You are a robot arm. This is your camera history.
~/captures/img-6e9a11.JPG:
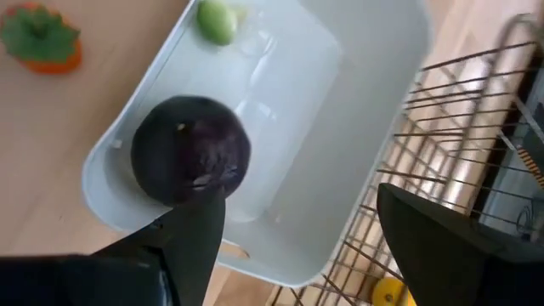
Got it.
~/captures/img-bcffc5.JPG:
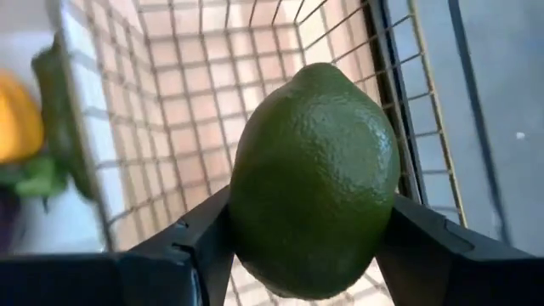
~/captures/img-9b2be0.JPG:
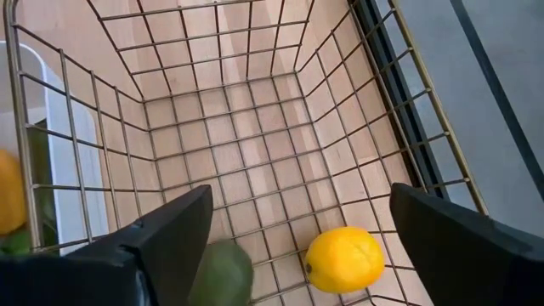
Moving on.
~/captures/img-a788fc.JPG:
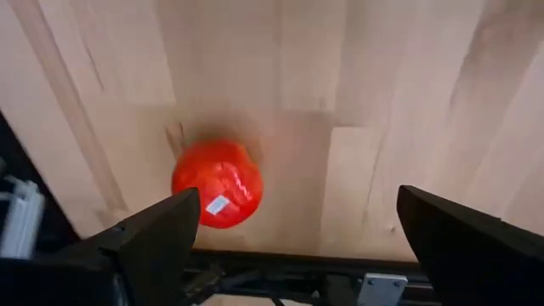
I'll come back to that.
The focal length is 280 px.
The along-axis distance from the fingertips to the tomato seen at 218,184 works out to 104 mm.
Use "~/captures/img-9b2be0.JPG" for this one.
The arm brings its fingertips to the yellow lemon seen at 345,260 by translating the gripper 44 mm right, 90 mm down and 67 mm forward.
